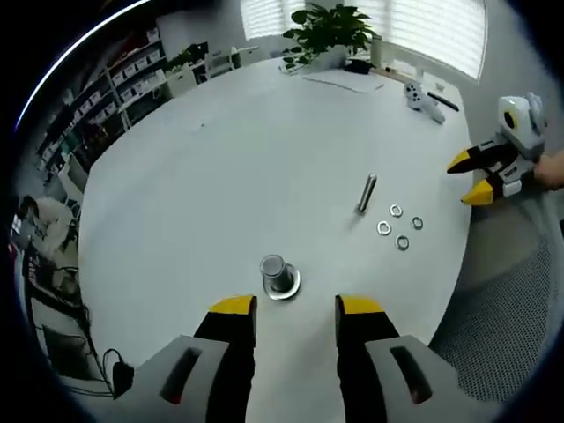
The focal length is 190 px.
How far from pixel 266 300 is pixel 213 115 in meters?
0.48

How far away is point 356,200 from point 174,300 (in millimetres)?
268

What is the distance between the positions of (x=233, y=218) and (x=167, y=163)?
0.804 feet

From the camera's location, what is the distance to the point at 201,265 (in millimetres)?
202

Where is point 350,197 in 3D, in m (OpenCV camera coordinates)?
(0.076, -0.022, 0.242)

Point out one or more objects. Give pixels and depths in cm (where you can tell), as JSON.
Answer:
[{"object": "white table", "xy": [221, 158], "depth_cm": 31.1}, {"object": "potted plant", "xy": [327, 33]}]

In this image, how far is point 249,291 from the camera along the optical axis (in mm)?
184

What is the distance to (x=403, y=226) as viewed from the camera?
21.1cm

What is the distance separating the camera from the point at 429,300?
6.11 inches

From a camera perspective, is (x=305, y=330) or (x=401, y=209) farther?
(x=401, y=209)

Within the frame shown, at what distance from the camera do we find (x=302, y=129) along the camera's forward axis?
0.34 m

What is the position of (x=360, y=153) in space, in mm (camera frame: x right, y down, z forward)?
(115, -103, 291)

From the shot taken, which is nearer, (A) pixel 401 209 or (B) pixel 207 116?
(A) pixel 401 209

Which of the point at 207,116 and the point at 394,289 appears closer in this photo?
the point at 394,289

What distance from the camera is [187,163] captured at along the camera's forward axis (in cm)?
31.7

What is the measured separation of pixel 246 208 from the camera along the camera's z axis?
24.5 centimetres

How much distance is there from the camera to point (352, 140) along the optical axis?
1.029 feet

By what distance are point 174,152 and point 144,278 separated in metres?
0.29
